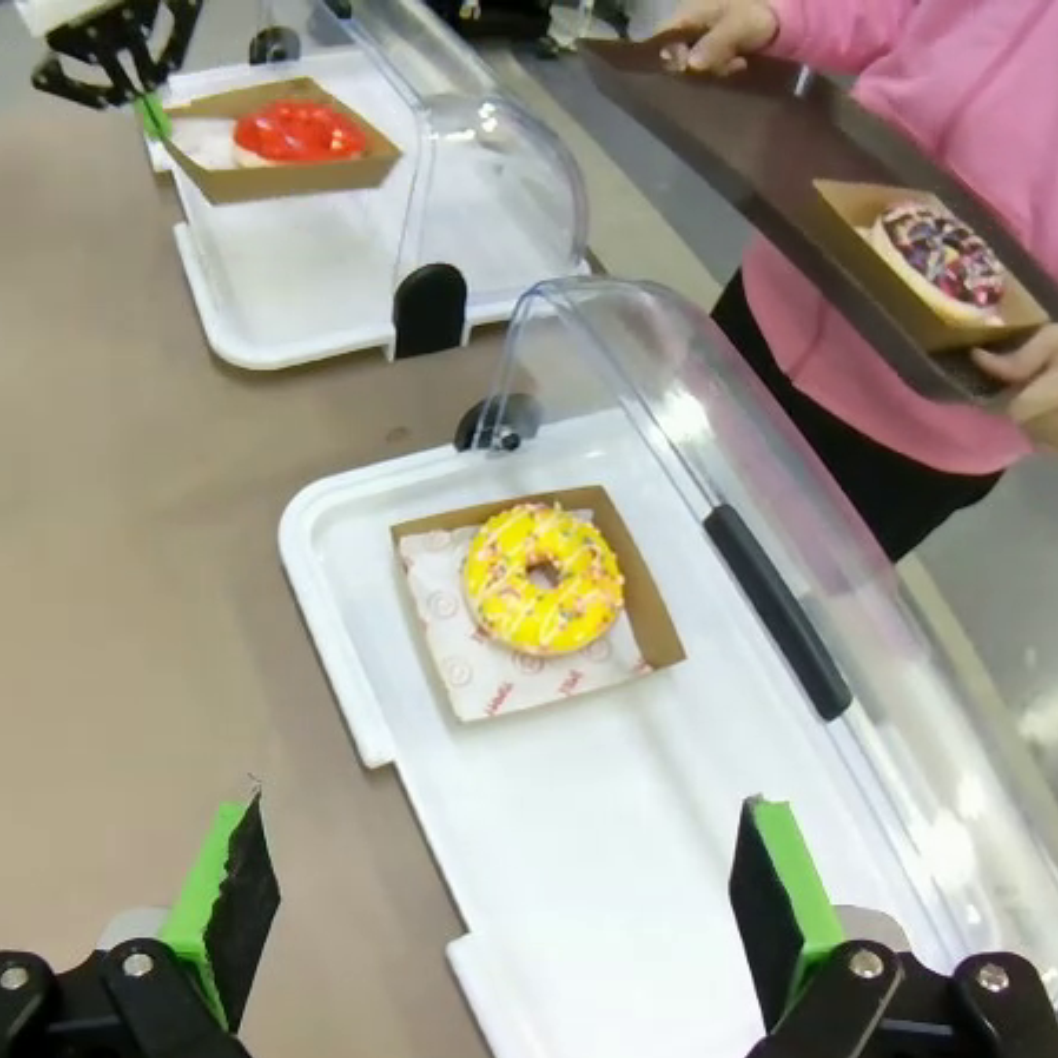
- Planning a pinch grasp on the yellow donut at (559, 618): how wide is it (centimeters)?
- roughly 9.2 cm
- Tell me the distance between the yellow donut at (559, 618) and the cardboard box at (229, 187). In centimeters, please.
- roughly 34.1 cm
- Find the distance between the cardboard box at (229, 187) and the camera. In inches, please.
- roughly 19.1 in
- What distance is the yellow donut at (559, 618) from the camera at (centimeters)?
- roughly 48.2 cm
